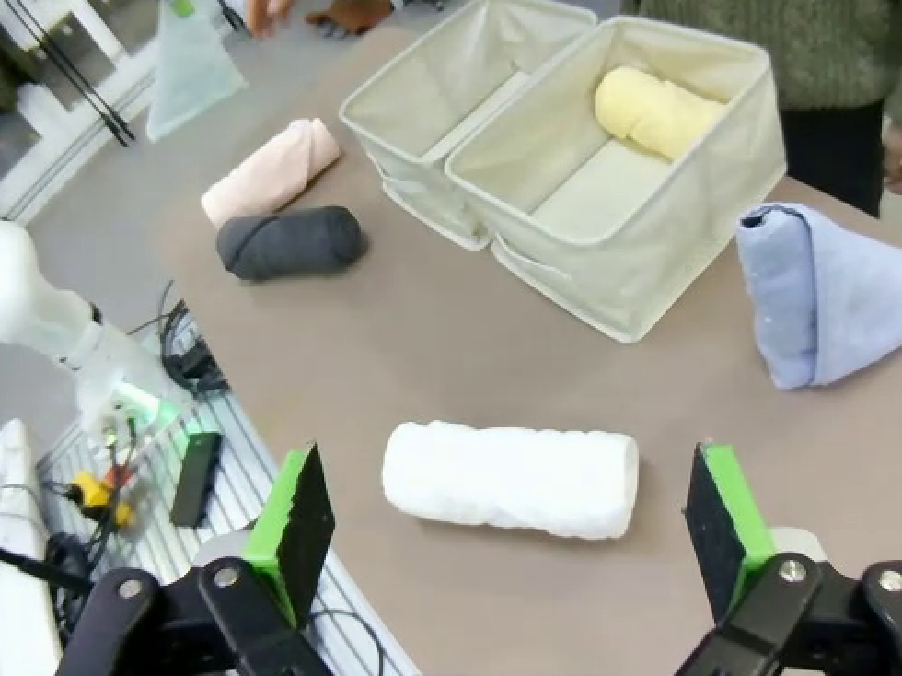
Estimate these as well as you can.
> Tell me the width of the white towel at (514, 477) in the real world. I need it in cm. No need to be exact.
~8 cm
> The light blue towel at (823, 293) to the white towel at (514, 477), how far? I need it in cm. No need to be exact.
~27 cm
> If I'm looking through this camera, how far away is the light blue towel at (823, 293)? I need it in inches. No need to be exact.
~17 in
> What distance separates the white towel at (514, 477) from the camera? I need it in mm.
~494 mm
